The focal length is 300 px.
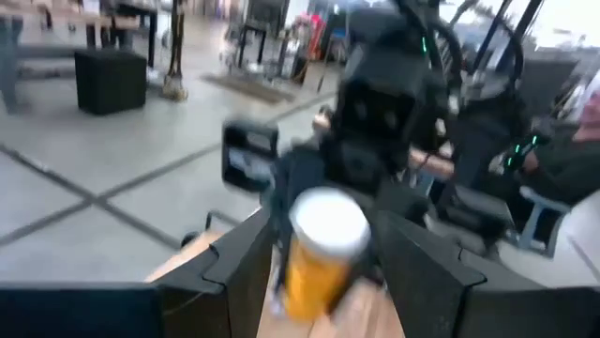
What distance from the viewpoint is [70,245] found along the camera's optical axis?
5.134 feet

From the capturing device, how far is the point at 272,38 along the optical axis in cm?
579.7

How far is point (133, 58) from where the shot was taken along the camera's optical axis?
297.8 cm

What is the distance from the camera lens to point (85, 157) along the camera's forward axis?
2308 millimetres

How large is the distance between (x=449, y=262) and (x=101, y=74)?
11.090ft

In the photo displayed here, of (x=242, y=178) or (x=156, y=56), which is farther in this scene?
(x=156, y=56)

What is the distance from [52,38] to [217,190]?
223.7 cm

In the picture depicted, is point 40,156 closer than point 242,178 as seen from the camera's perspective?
No

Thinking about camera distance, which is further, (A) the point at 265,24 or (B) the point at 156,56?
(A) the point at 265,24

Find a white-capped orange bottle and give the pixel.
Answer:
[319,249]

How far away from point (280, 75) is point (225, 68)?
109.0 centimetres

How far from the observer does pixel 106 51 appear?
9.320ft

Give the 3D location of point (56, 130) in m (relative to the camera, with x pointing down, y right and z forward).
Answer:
(-0.341, -2.063, 2.527)

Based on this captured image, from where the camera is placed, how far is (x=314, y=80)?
6.246m

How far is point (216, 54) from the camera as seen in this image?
247.96 inches

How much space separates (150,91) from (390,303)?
4.122 metres

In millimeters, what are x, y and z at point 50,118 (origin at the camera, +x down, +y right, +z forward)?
(-469, -2237, 2668)

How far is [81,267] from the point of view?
1.469 metres
